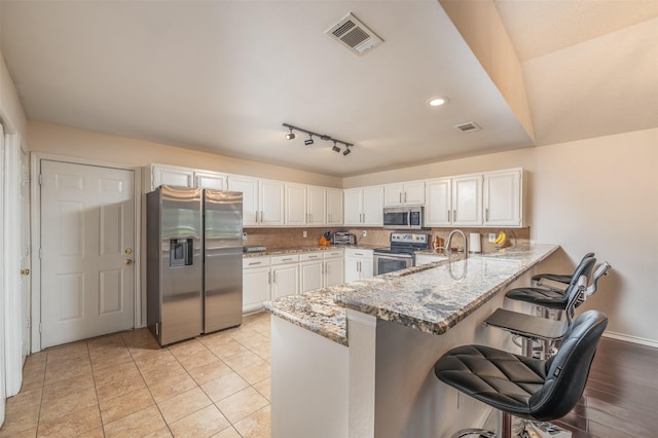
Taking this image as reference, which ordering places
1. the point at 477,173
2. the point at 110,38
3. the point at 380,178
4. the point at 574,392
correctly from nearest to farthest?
the point at 574,392, the point at 110,38, the point at 477,173, the point at 380,178

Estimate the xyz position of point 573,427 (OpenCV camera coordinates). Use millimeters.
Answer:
(1616, 1378, 1833)

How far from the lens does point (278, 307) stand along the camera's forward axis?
1376mm

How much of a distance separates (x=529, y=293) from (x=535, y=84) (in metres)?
2.24

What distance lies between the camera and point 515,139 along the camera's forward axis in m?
3.49

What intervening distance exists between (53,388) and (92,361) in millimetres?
447

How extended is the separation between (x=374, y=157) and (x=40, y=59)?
149 inches

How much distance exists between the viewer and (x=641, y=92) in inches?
108

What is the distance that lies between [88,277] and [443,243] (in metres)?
4.89

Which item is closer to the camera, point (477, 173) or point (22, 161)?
point (22, 161)

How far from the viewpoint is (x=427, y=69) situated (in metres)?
1.93

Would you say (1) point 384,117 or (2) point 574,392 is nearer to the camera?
(2) point 574,392

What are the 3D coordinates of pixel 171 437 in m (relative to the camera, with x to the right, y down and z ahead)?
(-1.00, 1.38, 1.75)

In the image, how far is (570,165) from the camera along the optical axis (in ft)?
11.6

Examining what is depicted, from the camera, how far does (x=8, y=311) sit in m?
2.07

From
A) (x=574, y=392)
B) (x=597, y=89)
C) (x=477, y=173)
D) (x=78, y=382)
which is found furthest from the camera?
(x=477, y=173)

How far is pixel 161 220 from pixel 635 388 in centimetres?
462

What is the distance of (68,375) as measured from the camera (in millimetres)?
2438

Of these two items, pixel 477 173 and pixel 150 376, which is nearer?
pixel 150 376

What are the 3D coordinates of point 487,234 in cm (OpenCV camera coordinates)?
(241, 24, 420)

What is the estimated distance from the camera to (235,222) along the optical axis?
364 cm

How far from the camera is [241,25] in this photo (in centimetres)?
152

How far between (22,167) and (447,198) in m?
5.07
